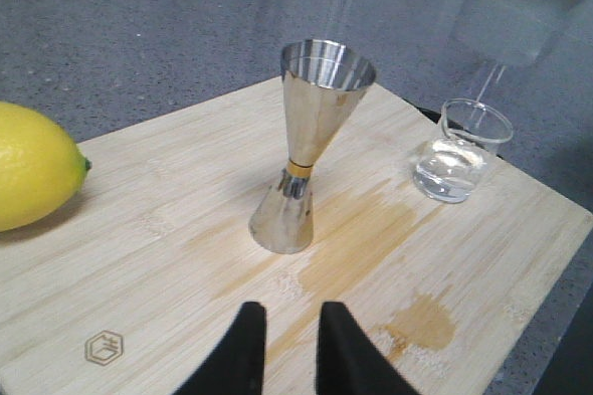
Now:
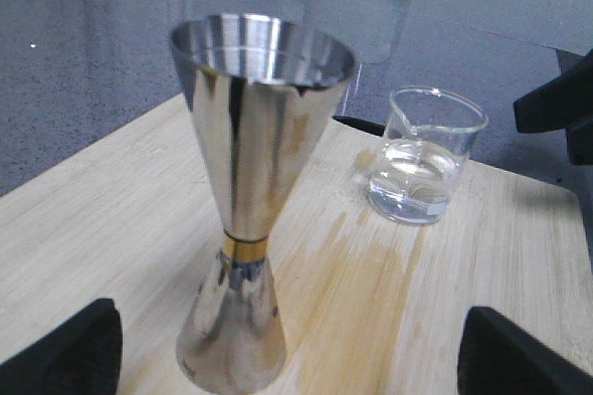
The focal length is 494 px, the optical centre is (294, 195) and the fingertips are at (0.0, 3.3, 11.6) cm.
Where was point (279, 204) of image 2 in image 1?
[320, 148]
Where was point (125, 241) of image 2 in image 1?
[240, 155]
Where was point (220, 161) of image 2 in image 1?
[292, 118]
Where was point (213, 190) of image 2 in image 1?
[287, 133]
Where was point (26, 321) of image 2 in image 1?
[177, 180]
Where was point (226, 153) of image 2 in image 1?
[295, 115]
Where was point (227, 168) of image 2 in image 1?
[295, 122]
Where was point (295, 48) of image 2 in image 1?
[349, 63]
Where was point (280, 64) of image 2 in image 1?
[339, 70]
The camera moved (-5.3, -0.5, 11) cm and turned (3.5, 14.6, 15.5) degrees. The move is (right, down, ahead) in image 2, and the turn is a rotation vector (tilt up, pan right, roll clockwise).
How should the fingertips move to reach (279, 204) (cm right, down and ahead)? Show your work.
Match in image 1: (320, 148)
Lens distortion: small
With the camera's turn undone = (320, 148) rotated by (-3.5, -14.6, -15.5) degrees = (185, 189)
Disparity in x = 185 - 279 = -94 px
Pixels from centre = 185 - 294 = -109 px
Depth = (focal length * move right - pixels from centre * move ahead) / disparity = (494 * (-5.3) - (-109) * 11) / (-94) = (-2618.2 - (-1199)) / (-94) = -1419.2 / (-94) = 15.1 cm
Right of the camera = (x - centre x) * depth / focal length = (279 - 294) * 15.1 / 494 = -0.5 cm
Down from the camera = (y - centre y) * depth / focal length = (204 - 195) * 15.1 / 494 = 0.3 cm
From the fingertips = (right, down, depth) - fingertips = (-0.5, 0.3, 15.1) - (0.0, 3.3, 11.6) = (-0.5, -3.0, 3.5) cm
If I closed now, would that point be between the fingertips? no
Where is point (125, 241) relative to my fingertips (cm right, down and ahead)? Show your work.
Match in image 1: (240, 155)
Lens distortion: small
With the camera's turn undone = (240, 155) rotated by (-3.5, -14.6, -15.5) degrees = (102, 218)
Disparity in x = 102 - 125 = -23 px
Pixels from centre = 102 - 294 = -192 px
Depth = (focal length * move right - pixels from centre * move ahead) / disparity = (494 * (-5.3) - (-192) * 11) / (-23) = (-2618.2 - (-2112)) / (-23) = -506.2 / (-23) = 22.0 cm
Right of the camera = (x - centre x) * depth / focal length = (125 - 294) * 22.0 / 494 = -7.5 cm
Down from the camera = (y - centre y) * depth / focal length = (241 - 195) * 22.0 / 494 = 2.0 cm
From the fingertips = (right, down, depth) - fingertips = (-7.5, 2.0, 22.0) - (0.0, 3.3, 11.6) = (-7.5, -1.3, 10.4) cm
If I closed now, would that point be between the fingertips? no
